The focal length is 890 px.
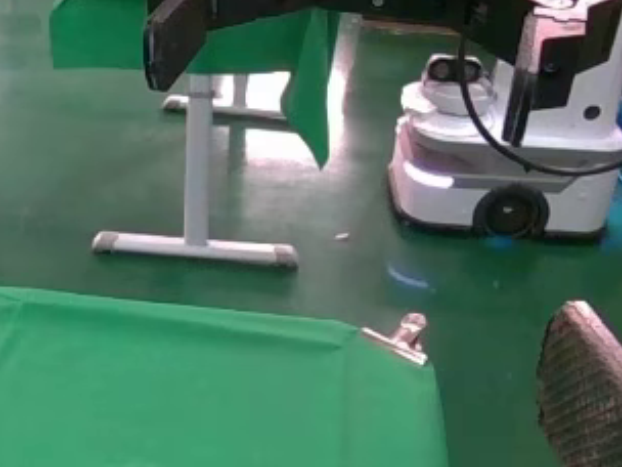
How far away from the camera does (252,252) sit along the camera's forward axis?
2291mm

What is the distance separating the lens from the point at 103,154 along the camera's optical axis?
2.783m

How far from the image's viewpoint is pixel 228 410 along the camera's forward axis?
80.8 cm

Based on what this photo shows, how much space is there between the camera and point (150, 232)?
7.923 ft

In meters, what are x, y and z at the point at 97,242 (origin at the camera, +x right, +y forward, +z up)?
(-0.563, 2.287, -0.025)

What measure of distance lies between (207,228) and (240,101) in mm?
1023

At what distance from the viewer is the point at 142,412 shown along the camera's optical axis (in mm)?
788

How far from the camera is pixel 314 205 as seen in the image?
261.5cm

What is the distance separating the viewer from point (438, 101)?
249.2cm

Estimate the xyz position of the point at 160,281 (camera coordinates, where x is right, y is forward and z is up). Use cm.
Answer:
(-38.2, 221.1, -12.2)

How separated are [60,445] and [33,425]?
35 mm

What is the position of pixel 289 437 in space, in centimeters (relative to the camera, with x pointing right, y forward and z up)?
(-2.1, 78.6, -18.1)

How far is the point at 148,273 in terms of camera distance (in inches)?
88.23

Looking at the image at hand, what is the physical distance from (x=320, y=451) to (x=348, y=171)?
2088 millimetres

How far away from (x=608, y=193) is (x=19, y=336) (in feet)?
6.544

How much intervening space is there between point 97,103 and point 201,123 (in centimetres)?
116.7

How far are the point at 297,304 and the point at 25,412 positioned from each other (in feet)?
4.718

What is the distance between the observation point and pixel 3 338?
0.853 metres
